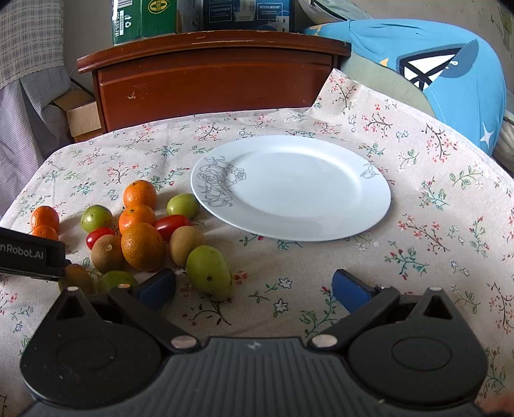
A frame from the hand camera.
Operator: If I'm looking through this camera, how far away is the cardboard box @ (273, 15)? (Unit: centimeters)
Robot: 43.7 centimeters
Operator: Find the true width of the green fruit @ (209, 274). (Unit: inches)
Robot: 1.0 inches
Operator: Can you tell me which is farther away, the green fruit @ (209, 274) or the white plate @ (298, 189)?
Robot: the white plate
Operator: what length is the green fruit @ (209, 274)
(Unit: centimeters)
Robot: 3.6 centimeters
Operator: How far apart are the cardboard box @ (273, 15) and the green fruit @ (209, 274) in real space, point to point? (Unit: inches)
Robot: 24.3 inches
